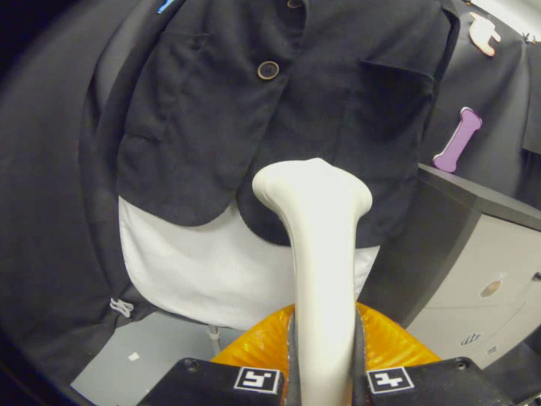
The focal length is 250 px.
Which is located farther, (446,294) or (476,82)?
(476,82)

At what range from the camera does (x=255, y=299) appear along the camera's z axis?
297 mm

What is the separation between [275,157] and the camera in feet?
0.78

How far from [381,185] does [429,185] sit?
67 millimetres

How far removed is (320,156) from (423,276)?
0.635 feet

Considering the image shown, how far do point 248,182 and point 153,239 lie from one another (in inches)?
5.87

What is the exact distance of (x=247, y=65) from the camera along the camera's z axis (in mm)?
216

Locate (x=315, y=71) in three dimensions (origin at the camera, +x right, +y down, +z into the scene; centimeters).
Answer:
(3.7, -15.6, 21.7)

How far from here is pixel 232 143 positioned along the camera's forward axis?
0.23 meters

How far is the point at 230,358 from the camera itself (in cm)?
8.3

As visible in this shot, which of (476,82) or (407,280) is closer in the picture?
(407,280)

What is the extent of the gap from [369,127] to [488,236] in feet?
0.62

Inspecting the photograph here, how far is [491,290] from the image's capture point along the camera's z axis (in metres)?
0.21

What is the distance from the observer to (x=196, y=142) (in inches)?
9.25

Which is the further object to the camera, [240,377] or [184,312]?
[184,312]

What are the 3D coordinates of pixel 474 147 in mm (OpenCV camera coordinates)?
(744, -262, 666)

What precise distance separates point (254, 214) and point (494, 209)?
24.8 cm

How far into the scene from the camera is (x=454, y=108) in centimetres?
61.0

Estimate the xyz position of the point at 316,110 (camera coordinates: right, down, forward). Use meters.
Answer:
(0.041, -0.107, 0.228)

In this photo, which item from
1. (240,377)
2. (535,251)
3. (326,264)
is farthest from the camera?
(535,251)

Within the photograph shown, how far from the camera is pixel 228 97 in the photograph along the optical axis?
0.22 metres

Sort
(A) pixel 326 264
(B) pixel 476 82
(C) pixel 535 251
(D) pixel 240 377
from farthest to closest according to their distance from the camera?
1. (B) pixel 476 82
2. (C) pixel 535 251
3. (A) pixel 326 264
4. (D) pixel 240 377

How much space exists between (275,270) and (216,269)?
72mm
